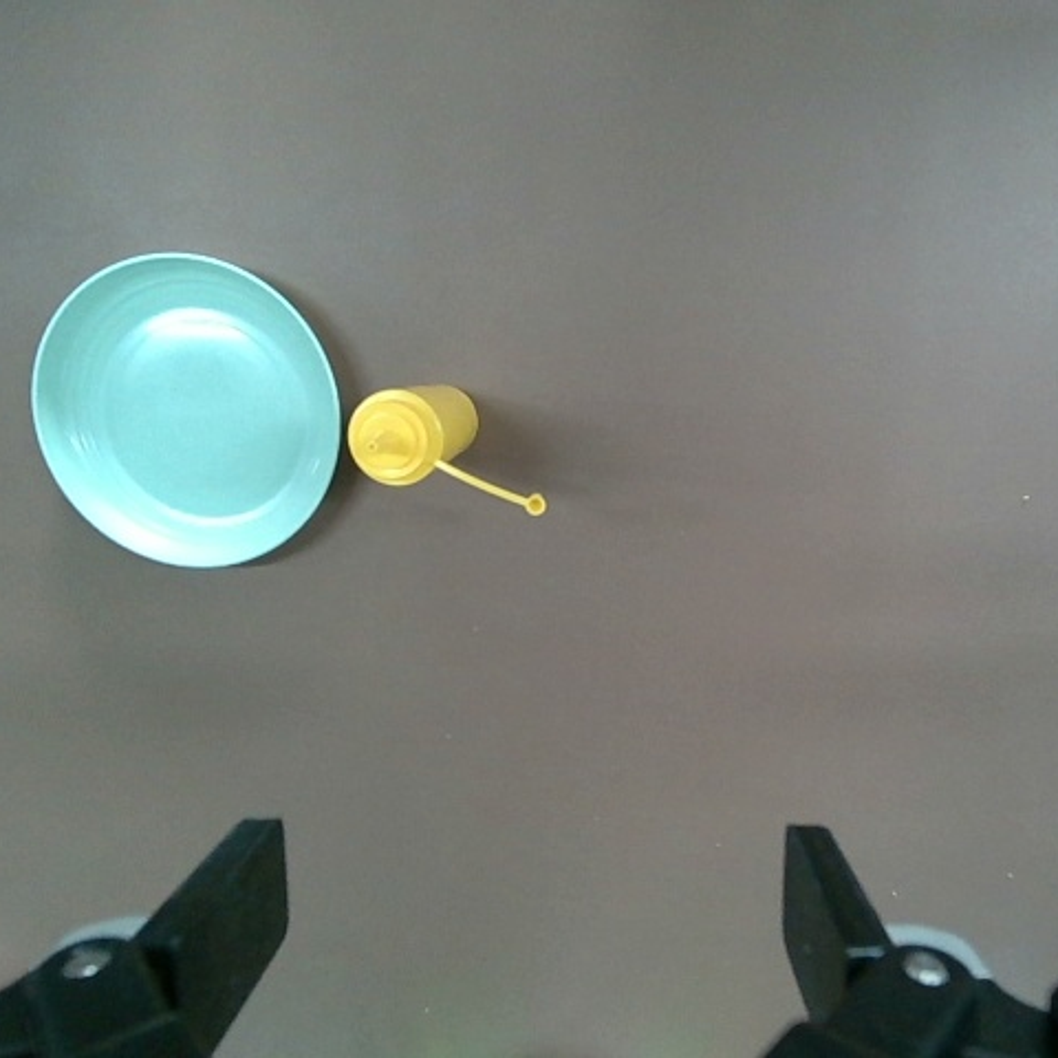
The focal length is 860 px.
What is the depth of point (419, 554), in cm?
57.8
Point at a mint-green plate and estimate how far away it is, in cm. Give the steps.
Position in the image: (184, 395)
Edges: (186, 254), (186, 565)
Apparent span = 565 − 254 = 311 px
Physical span ≈ 19.7 cm
Depth = focal length × physical span / apparent span = 860 × 19.7 / 311 = 54.5 cm
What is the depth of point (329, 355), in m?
0.553
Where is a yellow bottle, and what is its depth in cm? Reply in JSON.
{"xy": [408, 430], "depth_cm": 41.1}
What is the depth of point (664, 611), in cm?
58.3
